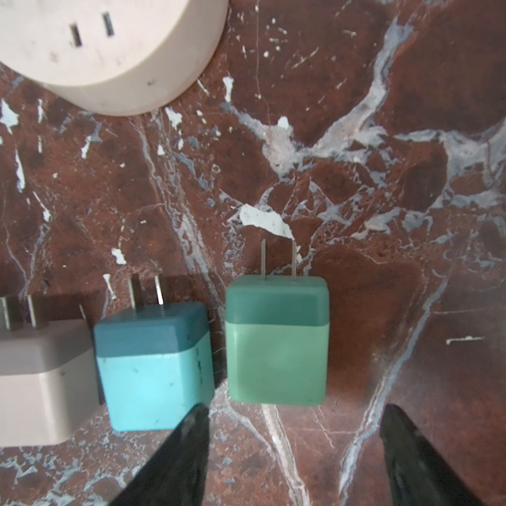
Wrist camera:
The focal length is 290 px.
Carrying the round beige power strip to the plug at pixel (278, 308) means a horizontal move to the right in the frame.
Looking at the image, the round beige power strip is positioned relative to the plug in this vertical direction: up.
